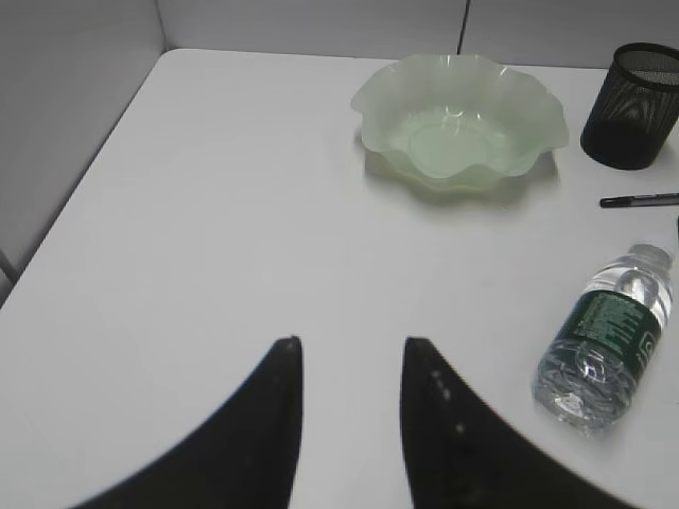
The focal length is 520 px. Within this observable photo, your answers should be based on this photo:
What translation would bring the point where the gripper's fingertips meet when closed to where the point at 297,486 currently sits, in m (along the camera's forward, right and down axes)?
(0.214, -0.030, 0.125)

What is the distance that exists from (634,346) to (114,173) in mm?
484

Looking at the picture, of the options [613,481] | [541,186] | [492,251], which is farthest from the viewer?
[541,186]

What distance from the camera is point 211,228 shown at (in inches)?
19.11

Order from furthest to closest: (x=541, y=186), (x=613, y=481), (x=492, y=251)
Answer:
(x=541, y=186) → (x=492, y=251) → (x=613, y=481)

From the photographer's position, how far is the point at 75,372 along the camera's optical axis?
0.385 meters

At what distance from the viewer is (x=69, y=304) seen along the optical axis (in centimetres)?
42.6

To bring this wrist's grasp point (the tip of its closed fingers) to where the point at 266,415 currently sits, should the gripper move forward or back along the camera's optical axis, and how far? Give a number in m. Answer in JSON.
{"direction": "back", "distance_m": 0.036}

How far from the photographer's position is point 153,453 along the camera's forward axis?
0.347m

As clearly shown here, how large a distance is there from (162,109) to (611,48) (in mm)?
570

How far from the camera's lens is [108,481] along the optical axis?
0.334 meters

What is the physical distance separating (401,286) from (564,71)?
432 mm

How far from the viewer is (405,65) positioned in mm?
591

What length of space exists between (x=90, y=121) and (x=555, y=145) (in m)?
0.470

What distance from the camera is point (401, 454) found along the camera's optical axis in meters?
0.348

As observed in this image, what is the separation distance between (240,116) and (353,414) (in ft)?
1.248

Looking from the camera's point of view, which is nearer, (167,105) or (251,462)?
(251,462)

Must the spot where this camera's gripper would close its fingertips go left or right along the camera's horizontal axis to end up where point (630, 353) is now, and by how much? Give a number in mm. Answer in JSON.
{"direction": "right", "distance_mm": 180}

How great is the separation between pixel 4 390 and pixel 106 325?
0.078 m

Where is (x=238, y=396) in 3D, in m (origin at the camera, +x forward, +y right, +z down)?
(0.090, -0.018, 0.028)

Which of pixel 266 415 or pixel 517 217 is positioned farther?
pixel 517 217

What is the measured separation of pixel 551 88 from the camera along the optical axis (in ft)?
2.170

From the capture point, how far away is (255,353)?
0.397 metres

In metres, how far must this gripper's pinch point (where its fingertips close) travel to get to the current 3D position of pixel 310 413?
0.263

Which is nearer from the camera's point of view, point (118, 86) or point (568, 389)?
point (568, 389)

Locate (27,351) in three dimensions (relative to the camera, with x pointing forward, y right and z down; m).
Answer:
(0.397, -0.236, 0.088)

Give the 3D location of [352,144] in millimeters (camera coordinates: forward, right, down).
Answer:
(577, 14, -99)
